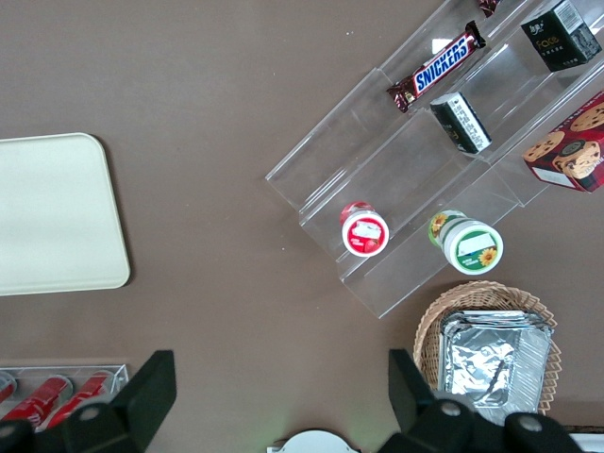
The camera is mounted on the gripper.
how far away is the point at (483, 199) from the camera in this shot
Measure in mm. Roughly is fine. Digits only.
555
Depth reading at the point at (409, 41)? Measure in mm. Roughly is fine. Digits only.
529
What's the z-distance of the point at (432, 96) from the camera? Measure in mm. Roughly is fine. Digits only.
532
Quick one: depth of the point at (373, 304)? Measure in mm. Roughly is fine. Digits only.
601
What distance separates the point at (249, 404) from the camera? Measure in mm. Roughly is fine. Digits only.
703
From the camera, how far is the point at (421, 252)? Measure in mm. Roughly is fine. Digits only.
576
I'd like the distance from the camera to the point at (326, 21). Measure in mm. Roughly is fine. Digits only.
527
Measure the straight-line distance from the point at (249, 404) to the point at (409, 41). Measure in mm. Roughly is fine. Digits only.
668
